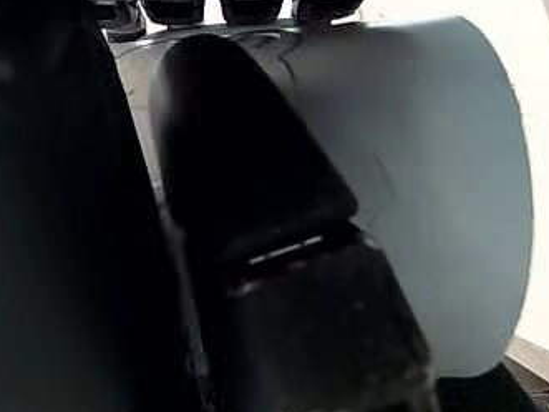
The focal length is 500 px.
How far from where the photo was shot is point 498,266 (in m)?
0.092

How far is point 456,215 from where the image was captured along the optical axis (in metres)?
0.091

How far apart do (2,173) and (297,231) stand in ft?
0.112

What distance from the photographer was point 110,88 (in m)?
0.057

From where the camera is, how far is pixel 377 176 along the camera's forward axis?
0.089 metres

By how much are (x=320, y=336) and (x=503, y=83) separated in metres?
0.063

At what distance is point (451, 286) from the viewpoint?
0.090 meters

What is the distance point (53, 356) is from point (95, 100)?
2.9 cm

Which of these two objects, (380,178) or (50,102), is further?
(380,178)

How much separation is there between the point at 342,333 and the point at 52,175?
0.118 ft

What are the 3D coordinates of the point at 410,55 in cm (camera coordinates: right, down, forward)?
(2.5, -2.8, 9.4)

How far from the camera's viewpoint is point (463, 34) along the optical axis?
3.77 inches

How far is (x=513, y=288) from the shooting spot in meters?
0.093

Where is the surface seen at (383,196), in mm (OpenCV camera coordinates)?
(18, -2, 89)

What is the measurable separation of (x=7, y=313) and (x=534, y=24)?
0.304 m

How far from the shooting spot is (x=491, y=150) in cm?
9.3

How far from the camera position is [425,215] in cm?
9.0

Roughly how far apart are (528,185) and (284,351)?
0.060m

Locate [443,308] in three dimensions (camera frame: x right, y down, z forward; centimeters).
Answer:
(2.8, 1.6, 9.0)

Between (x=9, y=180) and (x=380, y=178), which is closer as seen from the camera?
(x=9, y=180)
